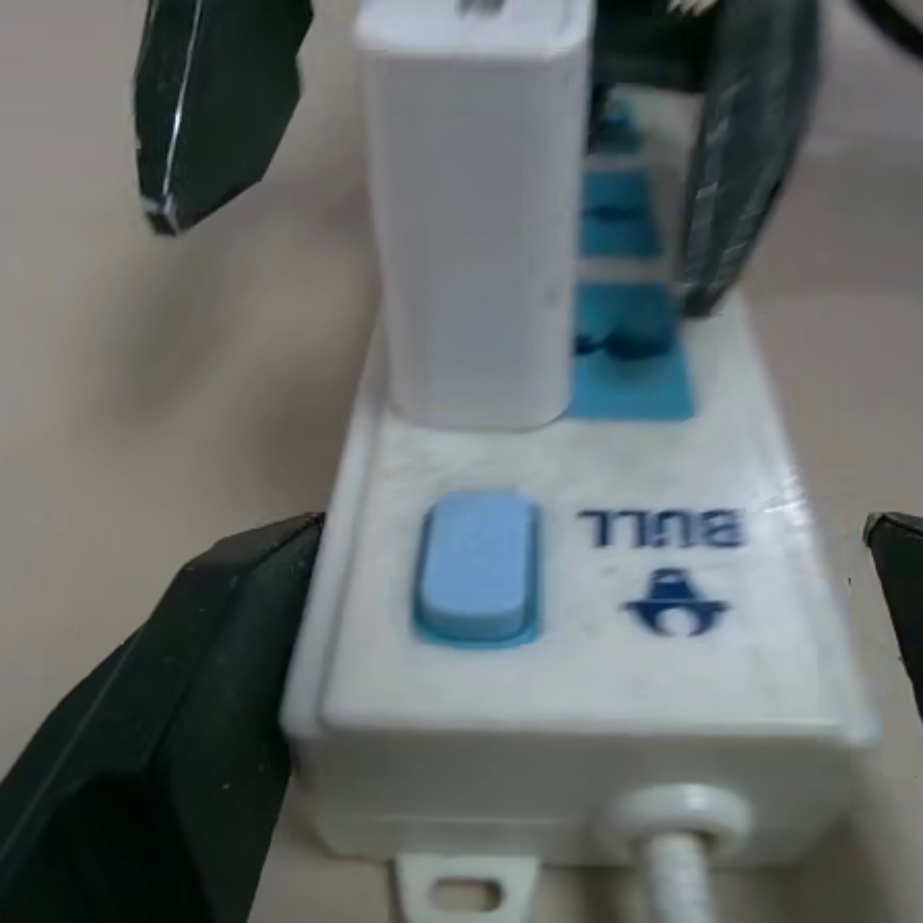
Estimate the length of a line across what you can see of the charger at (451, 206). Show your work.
Actual size ≈ 2.2 cm
Edge pixels: (372, 206), (579, 206)
Apparent size = 579 - 372 = 207 px
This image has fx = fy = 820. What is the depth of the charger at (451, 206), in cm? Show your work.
Depth = focal length * actual size / apparent size = 820 * 2.2 / 207 = 8.7 cm
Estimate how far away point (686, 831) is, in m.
0.087
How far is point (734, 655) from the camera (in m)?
0.083
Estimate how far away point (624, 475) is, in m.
0.102
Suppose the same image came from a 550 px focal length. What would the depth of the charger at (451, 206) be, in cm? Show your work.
Depth = focal length * actual size / apparent size = 550 * 2.2 / 207 = 5.8 cm
